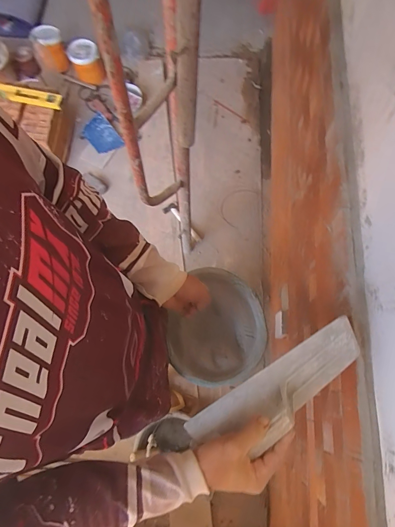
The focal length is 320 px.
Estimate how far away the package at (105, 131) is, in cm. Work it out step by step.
Opposite edges: (93, 116), (123, 146)
Actual size ≈ 22.8 cm
Size in the image = √((123 − 93)² + (146 − 116)²) = 42 px
Depth = focal length × actual size / size in the image = 320 × 22.8 / 42 = 173.7 cm
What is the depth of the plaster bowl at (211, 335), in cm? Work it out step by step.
Opposite edges: (216, 268), (216, 387)
Actual size ≈ 30.0 cm
Size in the image = 387 − 268 = 119 px
Depth = focal length × actual size / size in the image = 320 × 30.0 / 119 = 80.7 cm
